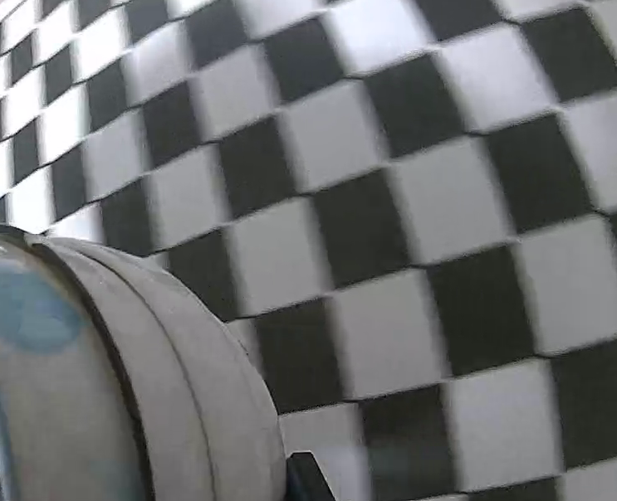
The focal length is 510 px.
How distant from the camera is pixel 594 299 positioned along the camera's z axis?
0.552 feet

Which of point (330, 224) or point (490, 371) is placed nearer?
point (490, 371)

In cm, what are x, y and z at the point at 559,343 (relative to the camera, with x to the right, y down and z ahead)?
(9.3, 2.9, 17.0)

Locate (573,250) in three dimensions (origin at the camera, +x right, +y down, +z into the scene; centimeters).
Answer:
(10.0, -0.4, 17.4)

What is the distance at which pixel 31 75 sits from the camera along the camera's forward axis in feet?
1.023

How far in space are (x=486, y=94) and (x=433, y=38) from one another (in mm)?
34

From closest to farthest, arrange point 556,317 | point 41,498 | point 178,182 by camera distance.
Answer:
point 41,498
point 556,317
point 178,182

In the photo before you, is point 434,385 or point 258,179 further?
point 258,179

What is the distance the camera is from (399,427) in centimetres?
18.6

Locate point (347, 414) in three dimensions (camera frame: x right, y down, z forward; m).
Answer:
(0.017, 0.063, 0.195)

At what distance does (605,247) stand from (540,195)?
3.2 cm

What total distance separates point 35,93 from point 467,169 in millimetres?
278

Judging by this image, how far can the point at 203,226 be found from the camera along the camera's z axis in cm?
23.5

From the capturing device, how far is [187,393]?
8.5cm

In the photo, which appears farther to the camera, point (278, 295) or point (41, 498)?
point (278, 295)

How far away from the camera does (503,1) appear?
0.198m

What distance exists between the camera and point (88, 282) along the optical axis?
0.083 meters

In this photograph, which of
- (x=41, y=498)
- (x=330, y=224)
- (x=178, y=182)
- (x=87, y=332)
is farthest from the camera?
(x=178, y=182)

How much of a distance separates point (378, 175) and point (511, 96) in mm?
66

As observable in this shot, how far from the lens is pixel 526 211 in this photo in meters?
0.184

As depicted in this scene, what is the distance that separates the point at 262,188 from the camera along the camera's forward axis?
0.227m

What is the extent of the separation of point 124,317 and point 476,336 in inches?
5.44

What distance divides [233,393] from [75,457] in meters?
0.042
